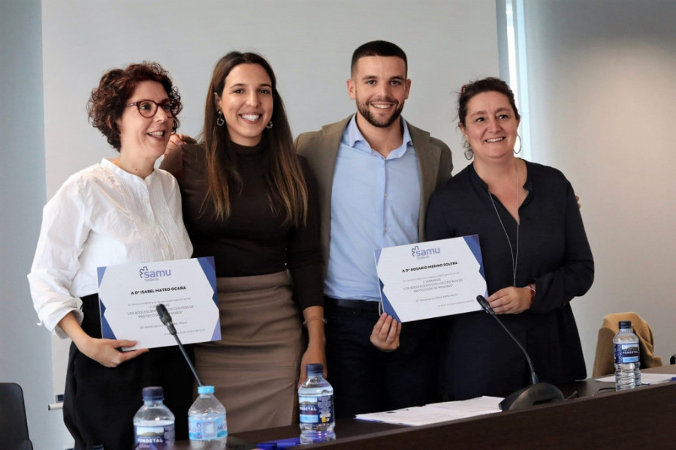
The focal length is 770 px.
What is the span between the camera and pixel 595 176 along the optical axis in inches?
219

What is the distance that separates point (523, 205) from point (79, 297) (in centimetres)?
163

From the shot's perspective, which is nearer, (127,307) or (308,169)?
(127,307)

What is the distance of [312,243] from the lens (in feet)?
9.50

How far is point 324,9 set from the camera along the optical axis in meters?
4.57

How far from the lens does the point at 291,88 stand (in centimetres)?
446

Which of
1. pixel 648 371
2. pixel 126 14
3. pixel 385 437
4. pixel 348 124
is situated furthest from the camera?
pixel 126 14

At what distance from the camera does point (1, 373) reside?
3.90 metres

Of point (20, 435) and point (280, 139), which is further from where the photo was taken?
point (20, 435)

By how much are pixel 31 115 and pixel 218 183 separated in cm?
178

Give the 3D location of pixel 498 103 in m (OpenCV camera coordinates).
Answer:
(0.63, -0.47, 3.01)

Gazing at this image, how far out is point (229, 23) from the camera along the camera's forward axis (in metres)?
4.32

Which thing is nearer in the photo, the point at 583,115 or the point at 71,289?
the point at 71,289

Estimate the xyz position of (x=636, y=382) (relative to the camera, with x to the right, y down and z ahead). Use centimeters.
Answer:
(92, 48, 236)

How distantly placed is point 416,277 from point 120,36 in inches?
89.1

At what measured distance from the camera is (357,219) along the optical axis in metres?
3.04

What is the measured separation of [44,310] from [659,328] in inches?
190

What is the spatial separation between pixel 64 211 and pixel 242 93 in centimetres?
81

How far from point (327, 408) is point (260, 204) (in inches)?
44.0

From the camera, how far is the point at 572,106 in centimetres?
555

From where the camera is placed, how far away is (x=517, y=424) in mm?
1840

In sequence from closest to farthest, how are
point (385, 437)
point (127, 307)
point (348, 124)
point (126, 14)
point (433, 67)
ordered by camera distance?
point (385, 437) → point (127, 307) → point (348, 124) → point (126, 14) → point (433, 67)

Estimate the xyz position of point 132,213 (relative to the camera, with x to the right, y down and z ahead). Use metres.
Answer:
(-0.65, -0.04, 2.42)
